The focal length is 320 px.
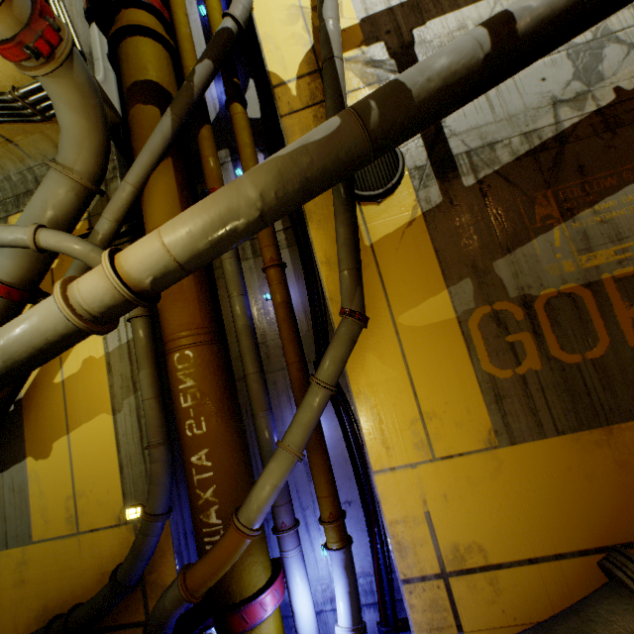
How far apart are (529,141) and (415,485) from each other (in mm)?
4015

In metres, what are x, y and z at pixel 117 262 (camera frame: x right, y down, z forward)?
(-1.80, -0.49, 2.85)

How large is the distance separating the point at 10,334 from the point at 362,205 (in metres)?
3.81

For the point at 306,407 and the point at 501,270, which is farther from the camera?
the point at 501,270

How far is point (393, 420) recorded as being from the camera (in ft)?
11.2

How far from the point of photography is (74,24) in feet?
14.0

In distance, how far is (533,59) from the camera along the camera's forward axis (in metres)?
2.74

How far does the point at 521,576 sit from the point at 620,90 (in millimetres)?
5205

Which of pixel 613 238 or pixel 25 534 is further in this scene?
pixel 25 534

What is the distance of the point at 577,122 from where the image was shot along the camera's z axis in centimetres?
354

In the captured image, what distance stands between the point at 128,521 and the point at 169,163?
4.46 m

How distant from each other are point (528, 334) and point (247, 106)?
4.72m

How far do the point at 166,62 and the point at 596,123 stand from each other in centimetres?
564

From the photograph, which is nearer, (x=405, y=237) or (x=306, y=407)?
(x=306, y=407)

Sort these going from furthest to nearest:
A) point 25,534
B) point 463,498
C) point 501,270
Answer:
point 25,534 > point 501,270 > point 463,498

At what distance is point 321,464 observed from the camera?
11.6 feet

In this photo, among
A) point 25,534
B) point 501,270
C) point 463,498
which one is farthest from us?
point 25,534

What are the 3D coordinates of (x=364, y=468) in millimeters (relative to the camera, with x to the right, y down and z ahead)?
(558, 1792, 3760)

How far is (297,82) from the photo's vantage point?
4207 mm

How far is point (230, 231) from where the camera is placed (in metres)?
2.83

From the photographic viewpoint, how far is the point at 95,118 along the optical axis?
3.60 m

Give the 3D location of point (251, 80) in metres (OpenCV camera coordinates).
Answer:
(-1.01, -3.63, 4.87)

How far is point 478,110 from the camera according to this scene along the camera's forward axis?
3746 mm
